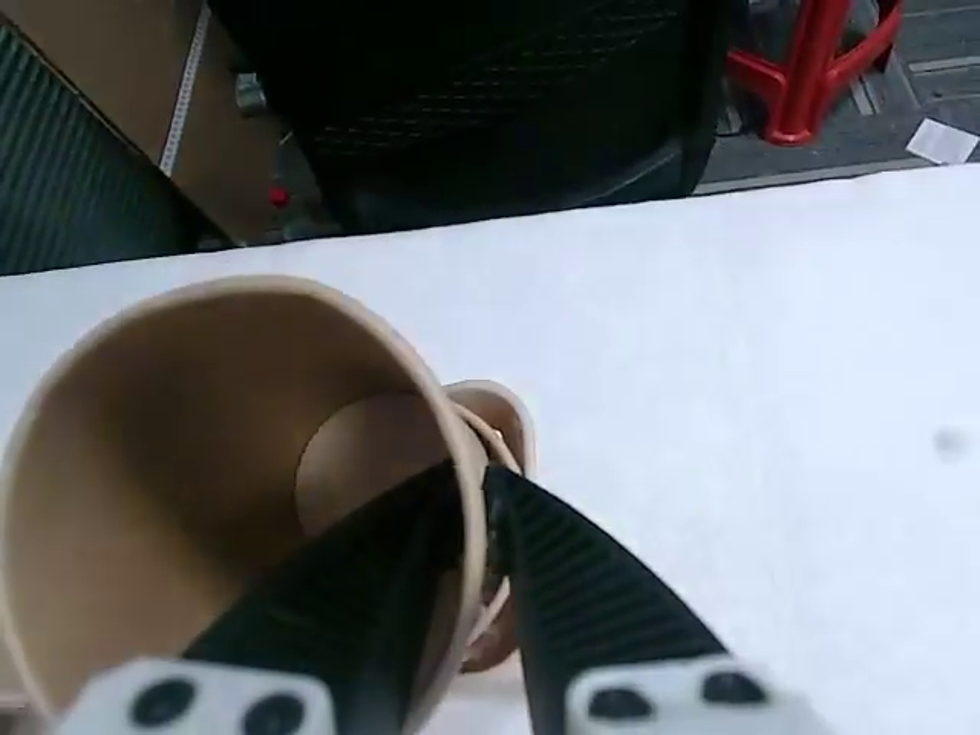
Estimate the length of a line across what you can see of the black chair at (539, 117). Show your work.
Actual size ≈ 42.8 cm
Endpoints: (282, 117), (717, 117)
Size in the image = 717 − 282 = 435 px
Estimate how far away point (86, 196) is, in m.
1.033
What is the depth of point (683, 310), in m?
0.367
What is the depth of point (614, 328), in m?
0.367
